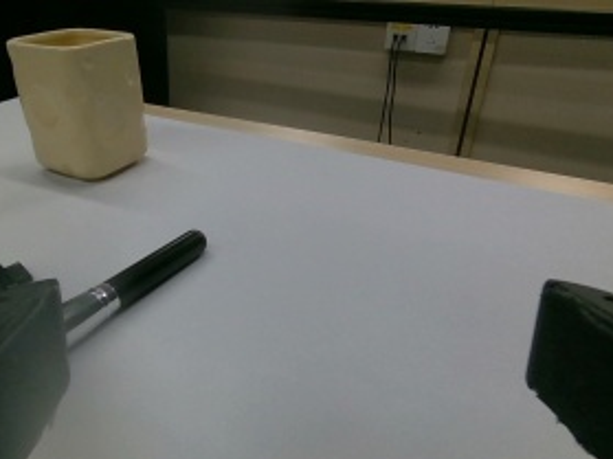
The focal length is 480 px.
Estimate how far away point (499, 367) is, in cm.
22.5
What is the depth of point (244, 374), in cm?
22.4
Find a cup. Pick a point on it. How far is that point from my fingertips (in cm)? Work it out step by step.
Where the fingertips would meet: pixel (291, 290), depth ≈ 11.2 cm
Cup: pixel (75, 64), depth ≈ 35.2 cm
Forward = object depth - fingertip depth = 35.2 - 11.2 = 24.0 cm
Right of the fingertips ≈ -14.1 cm
Down from the fingertips ≈ -15.3 cm
Distance = √(forward² + right² + down²) = √(24.0² + (-14.1)² + (-15.3)²) = 31.8 cm
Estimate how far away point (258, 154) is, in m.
0.458
